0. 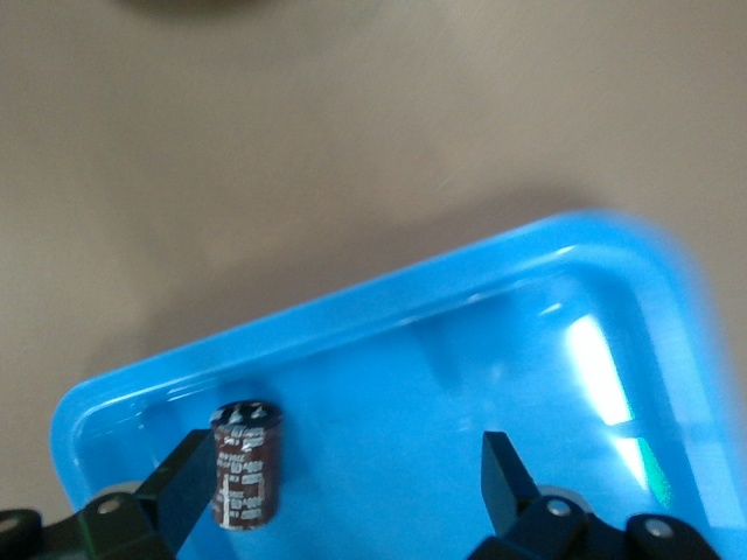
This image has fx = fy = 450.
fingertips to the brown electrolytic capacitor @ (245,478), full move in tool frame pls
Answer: 4.3 cm to the left, 1.8 cm down, 1.6 cm forward.
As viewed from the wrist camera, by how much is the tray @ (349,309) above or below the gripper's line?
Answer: 5.4 cm up.
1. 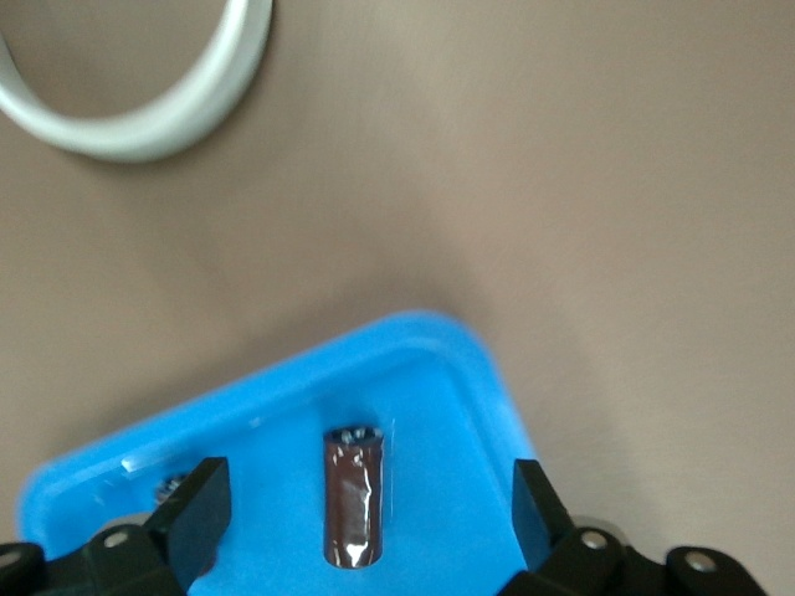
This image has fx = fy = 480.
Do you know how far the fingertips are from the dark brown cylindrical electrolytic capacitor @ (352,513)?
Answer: 6.2 cm.
